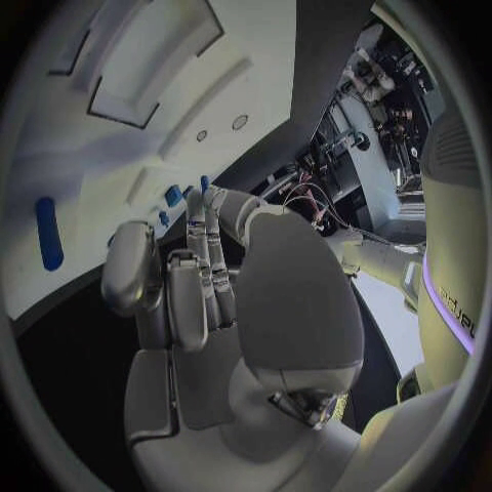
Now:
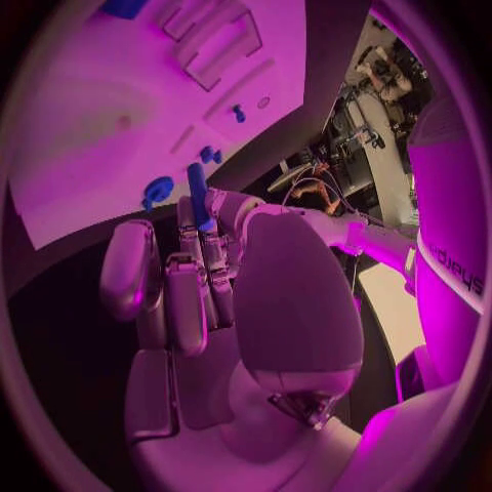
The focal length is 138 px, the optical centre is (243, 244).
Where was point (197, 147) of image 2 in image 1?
[158, 190]
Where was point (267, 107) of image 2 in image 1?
[245, 126]
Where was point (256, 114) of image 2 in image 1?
[233, 136]
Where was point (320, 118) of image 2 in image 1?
[309, 129]
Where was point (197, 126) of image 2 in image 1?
[152, 167]
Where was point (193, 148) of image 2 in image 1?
[152, 192]
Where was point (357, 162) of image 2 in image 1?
[343, 167]
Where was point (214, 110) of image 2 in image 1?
[172, 142]
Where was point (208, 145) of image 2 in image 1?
[173, 184]
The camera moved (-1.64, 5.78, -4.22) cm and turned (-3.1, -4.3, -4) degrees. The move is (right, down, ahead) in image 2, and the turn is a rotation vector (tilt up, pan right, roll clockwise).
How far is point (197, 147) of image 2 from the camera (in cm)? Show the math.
Match in image 1: (158, 190)
Lens distortion: too large to triangulate
Estimated depth ≈ 21.0 cm
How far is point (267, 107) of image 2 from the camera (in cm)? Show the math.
Match in image 1: (245, 126)
Lens distortion: too large to triangulate
Estimated depth ≈ 19.5 cm
